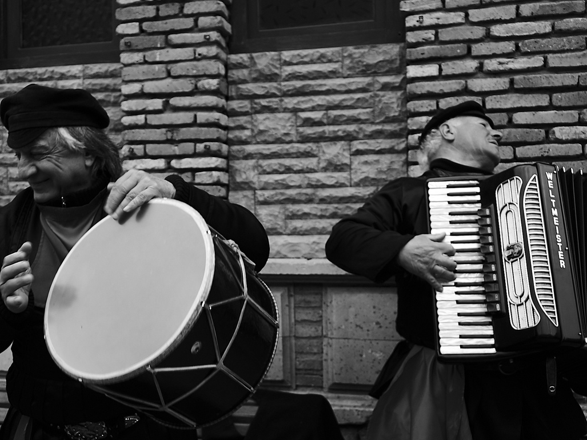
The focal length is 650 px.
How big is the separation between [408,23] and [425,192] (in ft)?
5.67

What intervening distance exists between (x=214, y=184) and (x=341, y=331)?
110cm

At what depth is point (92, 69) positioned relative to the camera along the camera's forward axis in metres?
4.12

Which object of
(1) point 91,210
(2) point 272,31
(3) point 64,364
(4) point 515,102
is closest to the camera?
(3) point 64,364

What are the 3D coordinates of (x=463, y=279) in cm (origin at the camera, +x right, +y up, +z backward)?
(52, -18, -203)

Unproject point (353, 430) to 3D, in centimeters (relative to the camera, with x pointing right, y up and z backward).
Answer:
(32, -113, -350)

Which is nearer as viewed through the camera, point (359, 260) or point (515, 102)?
point (359, 260)

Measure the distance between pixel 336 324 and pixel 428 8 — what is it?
5.76 feet

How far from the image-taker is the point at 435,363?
90.4 inches

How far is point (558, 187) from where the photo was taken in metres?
2.07

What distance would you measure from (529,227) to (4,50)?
3747 mm

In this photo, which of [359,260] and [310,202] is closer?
[359,260]

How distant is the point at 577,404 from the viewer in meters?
2.35

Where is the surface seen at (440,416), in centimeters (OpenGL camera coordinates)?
(50, -67, -225)

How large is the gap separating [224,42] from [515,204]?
240 centimetres

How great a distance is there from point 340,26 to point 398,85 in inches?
21.0

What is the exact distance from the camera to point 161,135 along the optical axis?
3792 mm

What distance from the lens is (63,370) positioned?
1.56 m

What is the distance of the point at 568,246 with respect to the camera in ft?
6.66

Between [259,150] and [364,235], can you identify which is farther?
[259,150]

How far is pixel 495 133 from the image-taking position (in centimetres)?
267

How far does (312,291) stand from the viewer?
3.65 metres

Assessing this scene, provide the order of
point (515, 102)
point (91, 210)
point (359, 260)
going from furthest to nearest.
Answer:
point (515, 102) → point (359, 260) → point (91, 210)
